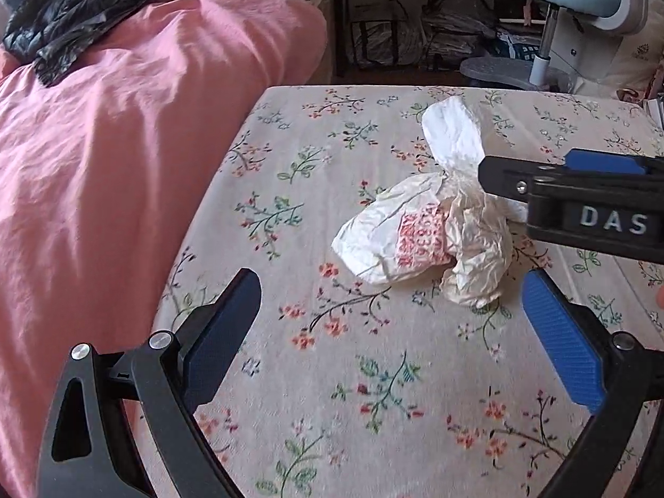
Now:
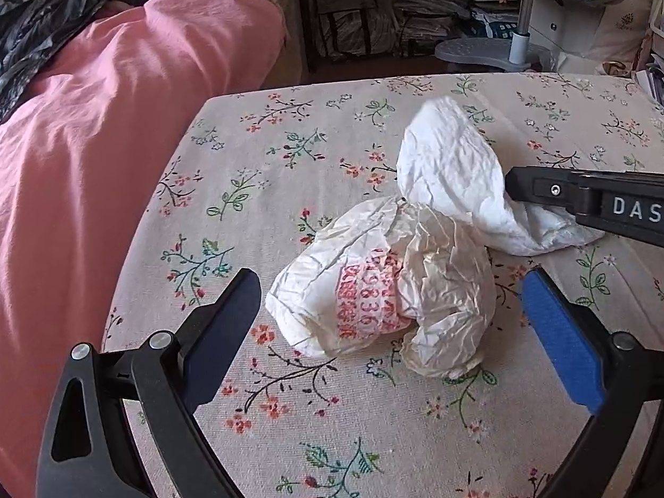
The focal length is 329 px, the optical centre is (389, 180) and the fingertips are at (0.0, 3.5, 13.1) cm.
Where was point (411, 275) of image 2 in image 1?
[455, 221]
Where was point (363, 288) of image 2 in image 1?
[419, 229]
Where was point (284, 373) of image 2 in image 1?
[346, 299]
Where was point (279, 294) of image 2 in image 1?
[346, 238]
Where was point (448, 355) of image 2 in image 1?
[478, 284]
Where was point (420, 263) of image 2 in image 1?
[461, 214]
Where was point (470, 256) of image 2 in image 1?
[495, 216]
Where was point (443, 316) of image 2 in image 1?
[476, 254]
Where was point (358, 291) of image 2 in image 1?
[415, 231]
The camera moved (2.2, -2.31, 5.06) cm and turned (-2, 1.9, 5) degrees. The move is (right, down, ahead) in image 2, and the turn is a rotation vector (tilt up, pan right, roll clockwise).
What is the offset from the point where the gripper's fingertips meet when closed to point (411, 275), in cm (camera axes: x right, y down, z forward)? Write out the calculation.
In image 1: (455, 221)
Lens distortion: small
Corrected for the turn = (455, 221) rotated by (2, -1.9, -5) degrees = (446, 204)
Parallax in y = 204 - 275 = -71 px
Pixels from centre = 204 - 180 = 24 px
Depth = (focal length · move down - pixels from centre · move ahead) / parallax = (329 · (-2.31) - 24 · 5.06) / (-71) = (-759.99 - 121.44) / (-71) = -881.43 / (-71) = 12.4 cm
Right of the camera = (x - centre x) · depth / focal length = (411 - 389) · 12.4 / 329 = 0.8 cm
Down from the camera = (y - centre y) · depth / focal length = (275 - 180) · 12.4 / 329 = 3.6 cm
Offset = (right, down, depth) - fingertips = (0.8, 3.6, 12.4) - (0.0, 3.5, 13.1) = (0.8, 0.1, -0.7) cm
If I closed now, would that point be between the fingertips? yes
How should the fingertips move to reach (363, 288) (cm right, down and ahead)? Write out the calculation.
In image 1: (419, 229)
Lens distortion: small
Corrected for the turn = (419, 229) rotated by (2, -1.9, -5) degrees = (412, 215)
Parallax in y = 215 - 288 = -73 px
Pixels from centre = 215 - 180 = 35 px
Depth = (focal length · move down - pixels from centre · move ahead) / parallax = (329 · (-2.31) - 35 · 5.06) / (-73) = (-759.99 - 177.1) / (-73) = -937.09 / (-73) = 12.8 cm
Right of the camera ≈ -1.0 cm
Down from the camera ≈ 4.4 cm
Offset = (right, down, depth) - fingertips = (-1.0, 4.4, 12.8) - (0.0, 3.5, 13.1) = (-1.0, 0.9, -0.3) cm
If I closed now, would that point be between the fingertips? yes
